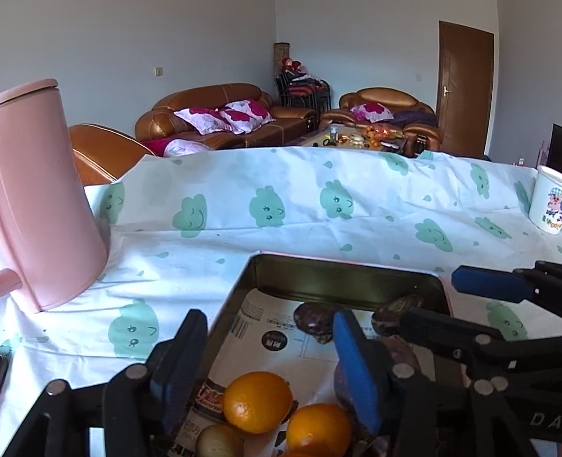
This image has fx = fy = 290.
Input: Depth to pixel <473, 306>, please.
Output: 217 millimetres
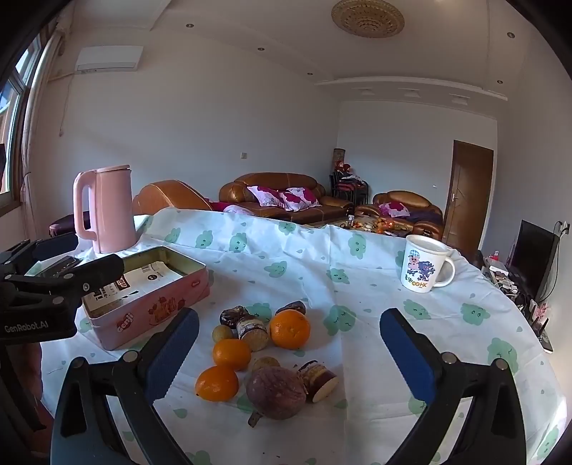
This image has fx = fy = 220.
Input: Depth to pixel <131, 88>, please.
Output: 1470 millimetres
